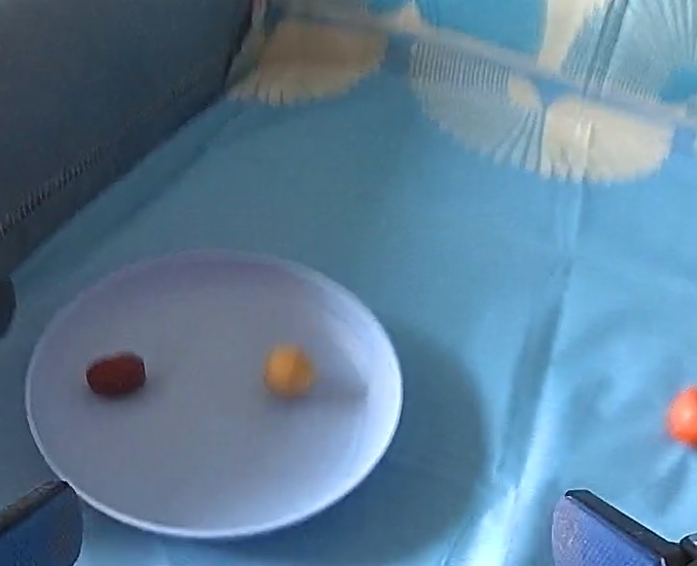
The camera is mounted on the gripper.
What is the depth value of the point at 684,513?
35.7 cm

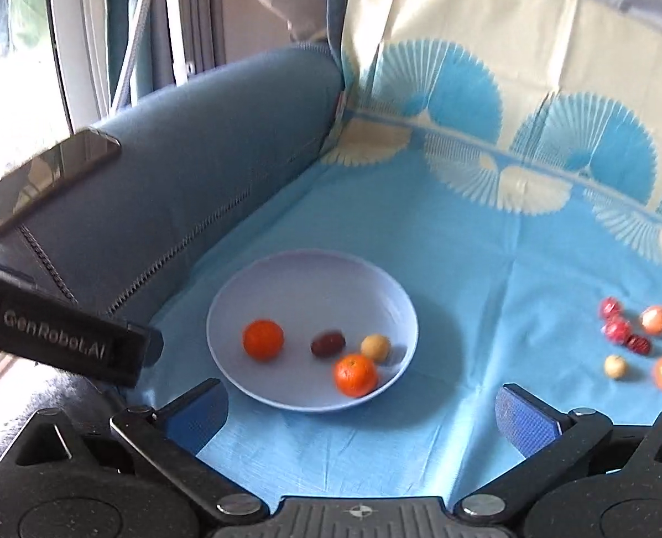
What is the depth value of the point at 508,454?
30.1 cm

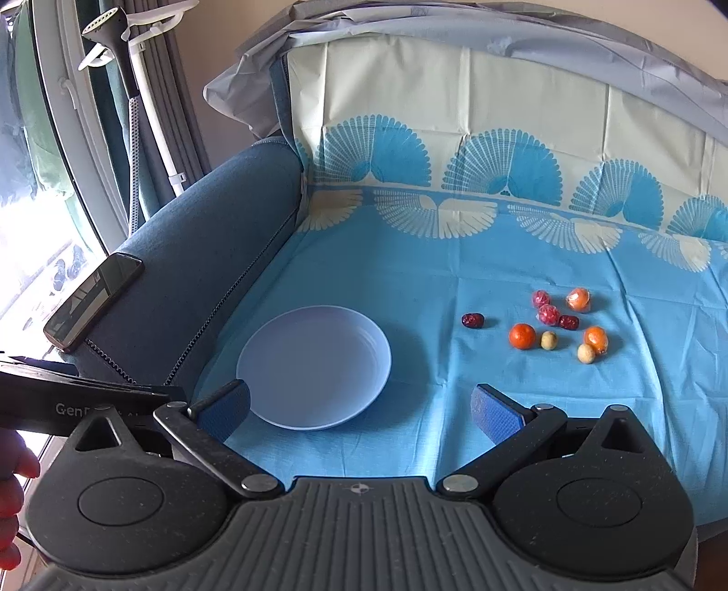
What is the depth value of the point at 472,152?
65.4 cm

